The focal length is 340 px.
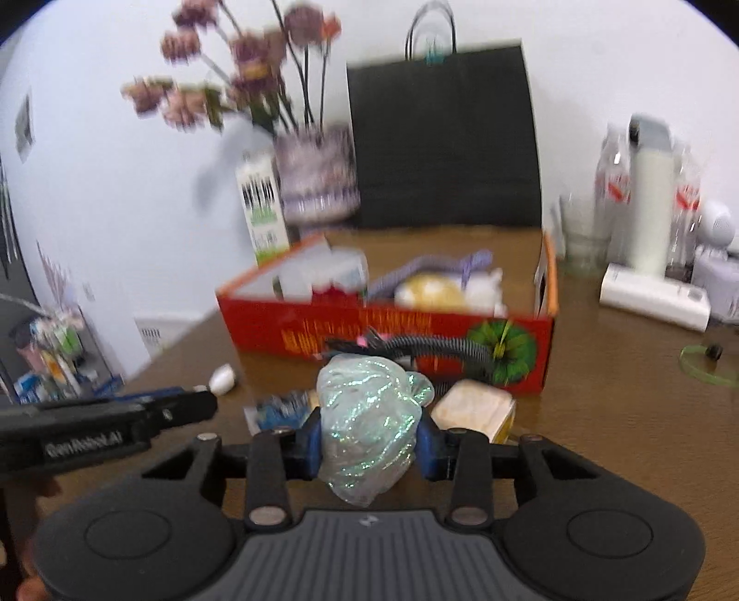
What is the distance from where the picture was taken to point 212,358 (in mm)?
374

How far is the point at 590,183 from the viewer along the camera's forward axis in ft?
1.429

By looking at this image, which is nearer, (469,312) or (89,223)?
(469,312)

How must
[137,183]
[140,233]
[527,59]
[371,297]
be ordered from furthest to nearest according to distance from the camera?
[140,233]
[137,183]
[527,59]
[371,297]

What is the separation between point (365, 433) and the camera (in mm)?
118

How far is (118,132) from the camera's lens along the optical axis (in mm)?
674

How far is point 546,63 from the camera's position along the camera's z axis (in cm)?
35.7

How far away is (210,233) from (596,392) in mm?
820

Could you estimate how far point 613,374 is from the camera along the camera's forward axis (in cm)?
24.2

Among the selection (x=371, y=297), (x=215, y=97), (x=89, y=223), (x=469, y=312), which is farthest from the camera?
(x=89, y=223)

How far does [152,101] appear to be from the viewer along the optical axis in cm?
39.2

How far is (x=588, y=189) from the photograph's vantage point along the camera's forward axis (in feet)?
1.451

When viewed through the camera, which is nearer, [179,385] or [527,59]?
[179,385]

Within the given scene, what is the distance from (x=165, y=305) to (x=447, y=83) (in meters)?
0.987

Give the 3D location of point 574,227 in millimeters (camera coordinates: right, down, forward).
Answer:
(275, -143, 389)

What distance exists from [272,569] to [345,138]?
0.539 metres

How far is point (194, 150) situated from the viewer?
0.641 meters

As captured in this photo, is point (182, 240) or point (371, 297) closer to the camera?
point (371, 297)

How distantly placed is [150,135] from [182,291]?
1.522 feet

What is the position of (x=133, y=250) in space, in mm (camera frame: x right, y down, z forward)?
(-762, -264, 885)

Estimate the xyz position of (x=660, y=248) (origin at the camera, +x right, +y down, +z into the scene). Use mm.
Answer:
(373, -109, 316)

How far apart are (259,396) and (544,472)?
0.271m

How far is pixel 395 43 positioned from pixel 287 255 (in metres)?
0.404
